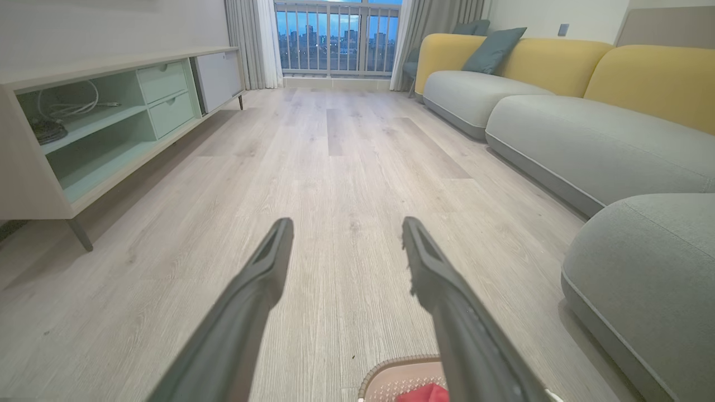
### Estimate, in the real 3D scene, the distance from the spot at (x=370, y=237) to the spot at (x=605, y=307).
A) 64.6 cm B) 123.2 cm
A

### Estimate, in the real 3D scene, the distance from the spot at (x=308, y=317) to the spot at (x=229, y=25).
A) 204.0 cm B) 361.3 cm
B

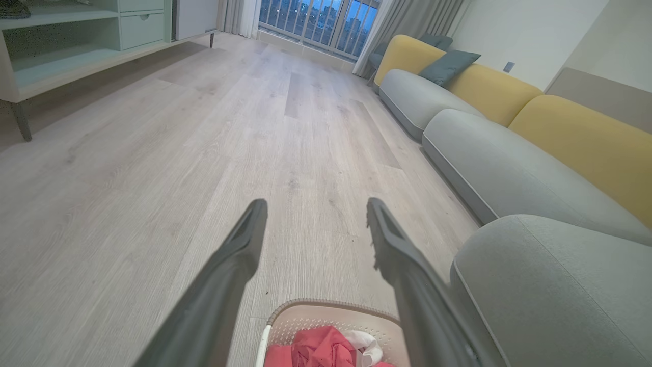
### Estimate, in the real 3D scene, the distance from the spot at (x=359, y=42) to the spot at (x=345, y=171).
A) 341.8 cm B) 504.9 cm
A

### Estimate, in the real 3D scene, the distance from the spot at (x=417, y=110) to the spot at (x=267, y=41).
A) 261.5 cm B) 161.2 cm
A

